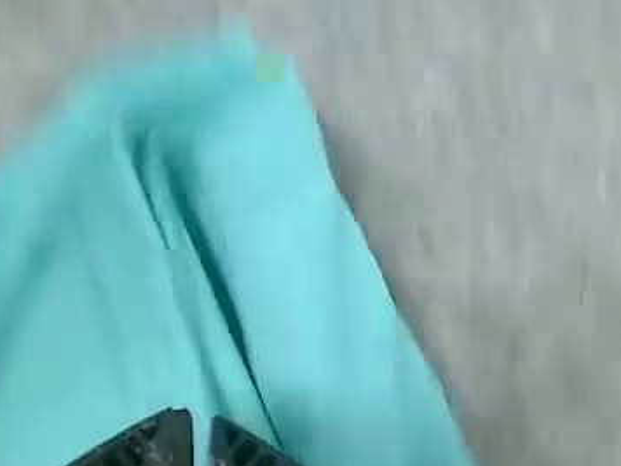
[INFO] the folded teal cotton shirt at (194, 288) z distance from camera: 20 cm
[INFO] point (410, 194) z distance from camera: 22 cm
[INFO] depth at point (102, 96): 20 cm
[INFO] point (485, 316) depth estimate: 23 cm
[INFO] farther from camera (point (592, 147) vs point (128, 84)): Point (592, 147)
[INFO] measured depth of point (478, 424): 22 cm
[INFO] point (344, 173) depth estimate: 22 cm
